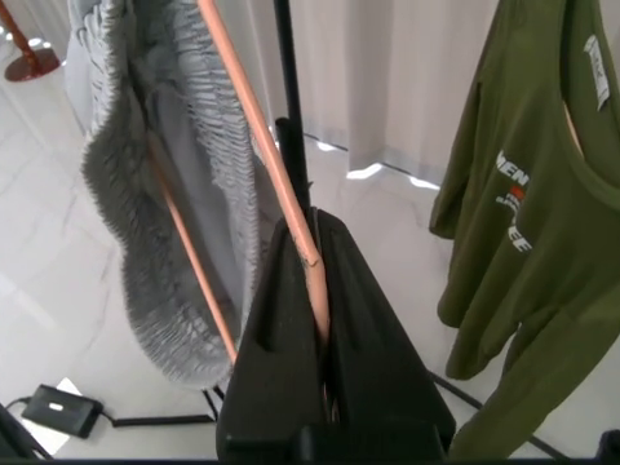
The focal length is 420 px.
pixel (35, 106) camera range (meters): 2.18
depth at pixel (363, 189) (meters): 1.62
estimated depth of pixel (13, 72) (meters): 2.43
pixel (472, 225) depth from viewpoint (meters): 0.61
pixel (122, 392) range from camera (meters): 1.16
viewer distance to pixel (426, 271) (meters): 1.37
pixel (18, 91) distance to camera (meters): 2.29
dist pixel (35, 106) to pixel (426, 271) (meters): 2.21
